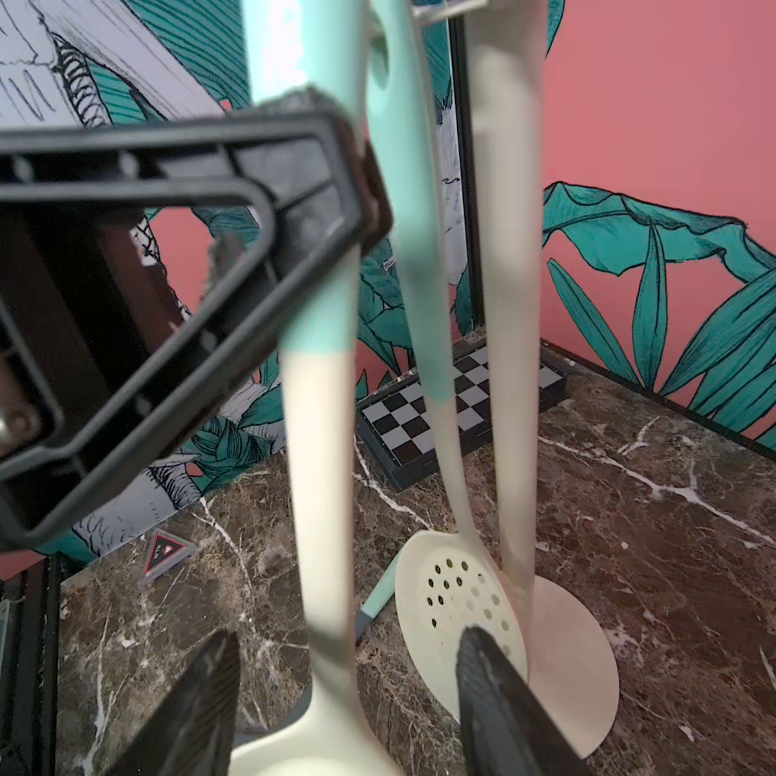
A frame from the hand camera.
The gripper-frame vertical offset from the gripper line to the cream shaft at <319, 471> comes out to 3.9 centimetres up.
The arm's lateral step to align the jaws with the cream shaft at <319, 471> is 0.5 centimetres to the left.
